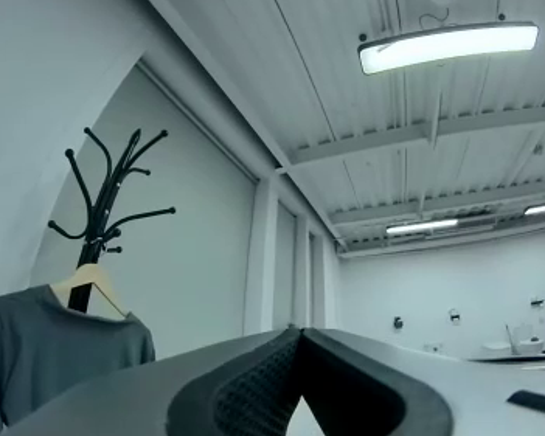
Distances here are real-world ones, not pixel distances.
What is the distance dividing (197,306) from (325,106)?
1.942 metres

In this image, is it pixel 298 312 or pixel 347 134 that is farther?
pixel 298 312

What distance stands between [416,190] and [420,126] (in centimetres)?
142.2

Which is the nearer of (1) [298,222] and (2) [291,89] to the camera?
(2) [291,89]

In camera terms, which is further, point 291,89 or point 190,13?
point 291,89

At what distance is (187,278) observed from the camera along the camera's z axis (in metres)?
1.501

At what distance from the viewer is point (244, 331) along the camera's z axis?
1.896 meters

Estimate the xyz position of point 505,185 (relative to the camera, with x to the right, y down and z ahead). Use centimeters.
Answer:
(369.9, -52.5, 268.5)

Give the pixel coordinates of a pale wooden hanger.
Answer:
[90,280]

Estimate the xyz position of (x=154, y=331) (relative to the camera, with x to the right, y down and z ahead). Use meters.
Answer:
(-0.674, 0.635, 1.196)

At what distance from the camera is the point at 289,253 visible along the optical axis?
304.4 cm

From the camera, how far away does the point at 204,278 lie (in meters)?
1.642

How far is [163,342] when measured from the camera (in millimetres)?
1231

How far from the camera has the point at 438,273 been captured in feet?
13.684

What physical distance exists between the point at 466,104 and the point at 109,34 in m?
2.787

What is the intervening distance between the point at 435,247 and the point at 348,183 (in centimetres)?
306.0

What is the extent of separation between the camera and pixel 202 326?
153.0 cm

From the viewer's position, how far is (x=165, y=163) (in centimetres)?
146.4
